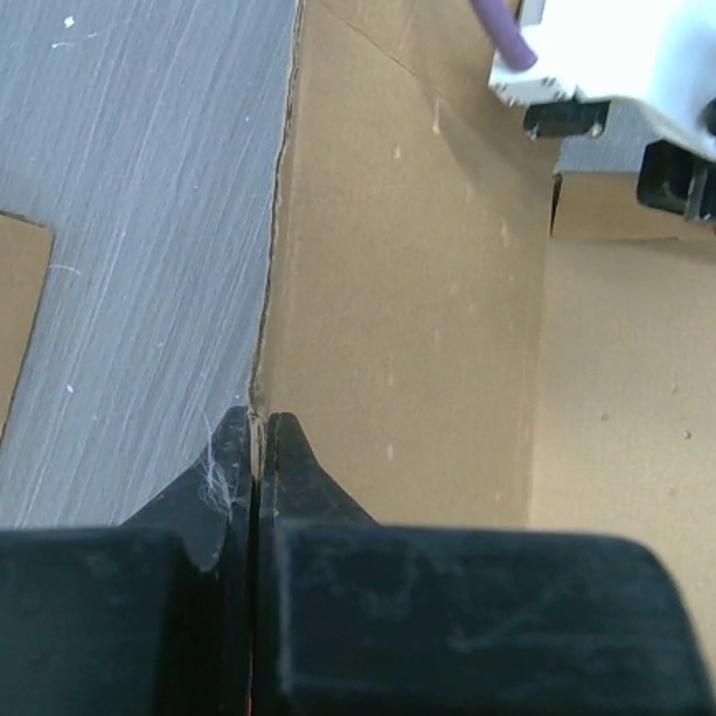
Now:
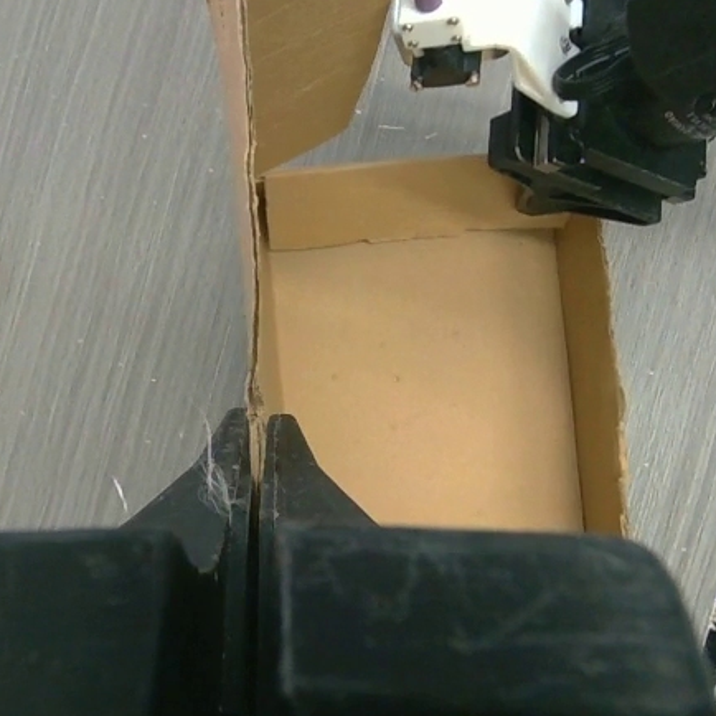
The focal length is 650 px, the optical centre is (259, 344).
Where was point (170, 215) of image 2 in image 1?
[269, 211]
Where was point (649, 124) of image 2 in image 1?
out of view
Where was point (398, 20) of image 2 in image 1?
moved
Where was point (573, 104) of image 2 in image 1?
moved
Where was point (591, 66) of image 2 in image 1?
moved
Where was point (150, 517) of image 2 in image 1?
on the gripper
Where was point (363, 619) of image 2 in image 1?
on the gripper
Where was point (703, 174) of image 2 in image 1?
out of view
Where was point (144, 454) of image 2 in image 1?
hidden
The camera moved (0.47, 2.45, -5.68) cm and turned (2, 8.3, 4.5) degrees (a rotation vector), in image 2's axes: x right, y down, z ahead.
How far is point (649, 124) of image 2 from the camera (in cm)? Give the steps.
In image 1: out of view, so can't triangulate
Depth ≈ 24.0 cm
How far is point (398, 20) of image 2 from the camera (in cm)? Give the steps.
In image 1: it moved, so can't triangulate
Depth ≈ 21.8 cm
